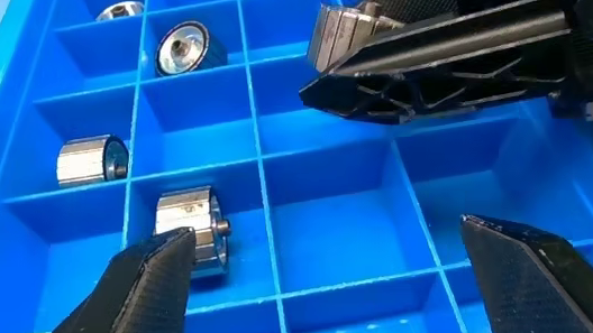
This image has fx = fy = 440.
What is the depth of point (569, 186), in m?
0.144
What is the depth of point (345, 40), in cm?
15.1
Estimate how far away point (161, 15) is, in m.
0.222
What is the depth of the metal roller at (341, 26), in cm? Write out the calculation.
True size ~ 2.9 cm
Endpoints: (309, 45), (379, 5)
Size in the image = sqrt((379 - 309)**2 + (45 - 5)**2) = 81 px
Distance from the camera = focal length * true size / size in the image = 440 * 2.9 / 81 = 15.8 cm
